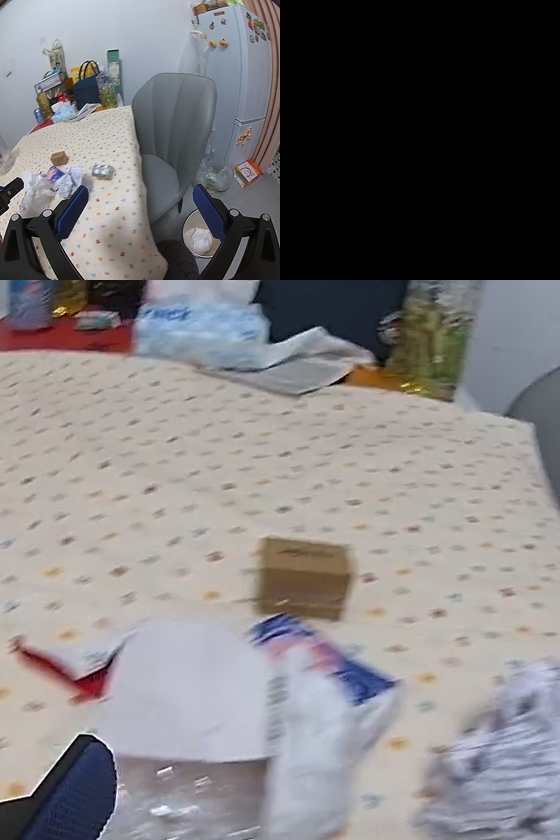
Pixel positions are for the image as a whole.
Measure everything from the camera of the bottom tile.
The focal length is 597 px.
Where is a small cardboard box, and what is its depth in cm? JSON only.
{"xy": [305, 579], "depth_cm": 29.3}
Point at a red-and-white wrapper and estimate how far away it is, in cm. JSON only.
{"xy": [66, 666], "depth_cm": 24.3}
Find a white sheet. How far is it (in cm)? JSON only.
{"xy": [190, 696], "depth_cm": 17.3}
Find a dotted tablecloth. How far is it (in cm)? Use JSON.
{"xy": [56, 458], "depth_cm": 38.6}
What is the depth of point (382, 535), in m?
0.39
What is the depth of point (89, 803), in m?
0.09
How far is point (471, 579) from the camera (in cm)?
36.9
